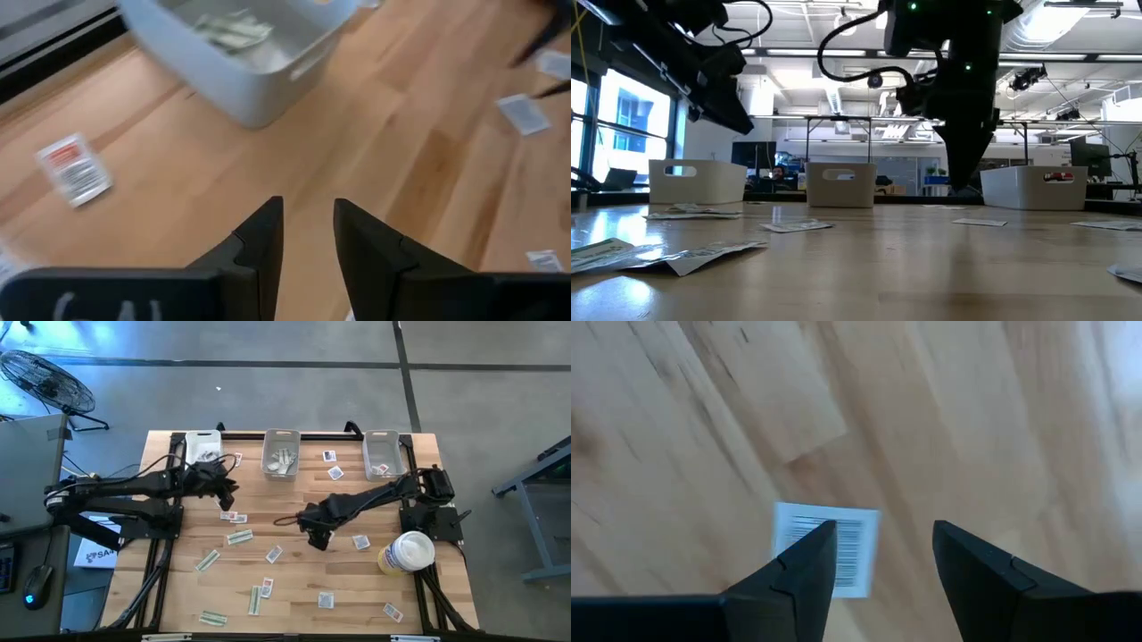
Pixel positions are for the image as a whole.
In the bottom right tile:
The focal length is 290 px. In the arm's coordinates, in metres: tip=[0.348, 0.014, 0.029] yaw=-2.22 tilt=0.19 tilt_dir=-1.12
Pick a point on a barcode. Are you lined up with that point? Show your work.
Barcode: at (850, 551)
Going straight down, the gripper lands at: (876, 503)
Offset right in the image: about -0.013 m
Offset up in the image: about -0.026 m
Image right, in the arm's axes = (cos(yaw), sin(yaw)) = (cos(-2.22), sin(-2.22)) = (-0.605, -0.797)
Image up, in the arm's axes = (-sin(yaw), cos(yaw)) = (0.797, -0.605)
Move = offset right * image right + offset up * image up = -0.013 * (-0.605, -0.797) + (-0.026) * (0.797, -0.605) = (-0.013, 0.026) m
Goal = tip + move = (0.348, 0.014) + (-0.013, 0.026) = (0.335, 0.040) m
Length of the move = sqrt((-0.013)^2 + 0.026^2) = 0.029 m
Lined up (within 0.02 m)? 0.029 >= 0.02, so no
